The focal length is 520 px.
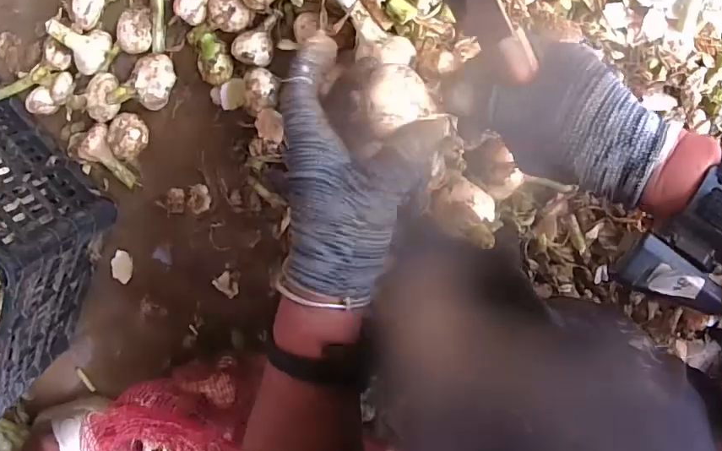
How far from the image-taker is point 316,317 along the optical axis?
12.09 inches

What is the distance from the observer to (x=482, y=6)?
0.256 m

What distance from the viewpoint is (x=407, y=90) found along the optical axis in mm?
289

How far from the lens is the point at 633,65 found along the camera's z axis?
464 millimetres

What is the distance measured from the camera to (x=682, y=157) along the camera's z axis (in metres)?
0.234

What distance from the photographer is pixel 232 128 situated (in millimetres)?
576

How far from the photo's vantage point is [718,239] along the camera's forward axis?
231mm

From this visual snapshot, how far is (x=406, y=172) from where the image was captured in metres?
0.290
